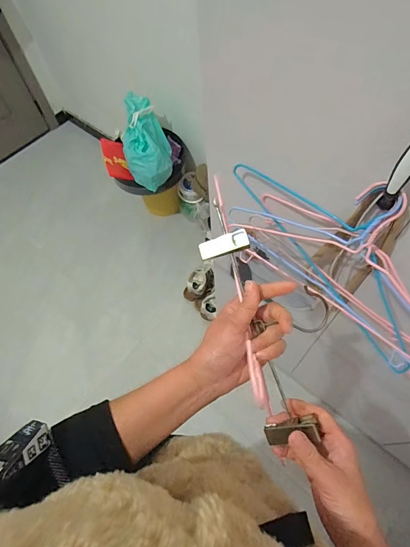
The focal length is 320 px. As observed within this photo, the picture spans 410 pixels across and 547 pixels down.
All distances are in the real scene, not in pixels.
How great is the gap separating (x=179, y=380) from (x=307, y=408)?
0.158 metres

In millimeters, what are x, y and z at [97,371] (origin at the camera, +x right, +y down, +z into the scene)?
(-521, 477, 1575)

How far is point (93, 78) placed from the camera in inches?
84.61

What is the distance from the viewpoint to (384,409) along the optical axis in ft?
3.158

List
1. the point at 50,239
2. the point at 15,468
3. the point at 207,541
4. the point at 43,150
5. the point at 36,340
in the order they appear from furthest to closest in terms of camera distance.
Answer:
the point at 43,150, the point at 50,239, the point at 36,340, the point at 15,468, the point at 207,541

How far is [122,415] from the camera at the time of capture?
346 millimetres

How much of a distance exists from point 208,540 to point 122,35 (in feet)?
8.336

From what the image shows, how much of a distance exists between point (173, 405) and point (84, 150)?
218.4cm

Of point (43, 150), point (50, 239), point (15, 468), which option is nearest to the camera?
point (15, 468)

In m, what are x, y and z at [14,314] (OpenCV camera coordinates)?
(-0.984, 0.214, 1.674)

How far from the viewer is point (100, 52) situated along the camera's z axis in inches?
81.34

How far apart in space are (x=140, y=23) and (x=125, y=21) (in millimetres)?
96

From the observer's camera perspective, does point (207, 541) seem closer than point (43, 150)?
Yes

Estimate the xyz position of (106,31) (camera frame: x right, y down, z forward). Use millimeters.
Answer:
(-612, -1500, 2010)

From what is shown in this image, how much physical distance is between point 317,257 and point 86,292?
1.386m

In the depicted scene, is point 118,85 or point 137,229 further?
point 118,85

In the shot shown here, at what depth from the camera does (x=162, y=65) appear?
2.220 meters

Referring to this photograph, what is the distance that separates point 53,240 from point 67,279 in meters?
0.268

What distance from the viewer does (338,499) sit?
31.4 cm

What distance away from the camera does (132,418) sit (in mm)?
343

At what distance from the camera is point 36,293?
1.721 m

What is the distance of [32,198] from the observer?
1962 mm

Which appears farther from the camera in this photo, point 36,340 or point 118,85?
point 118,85
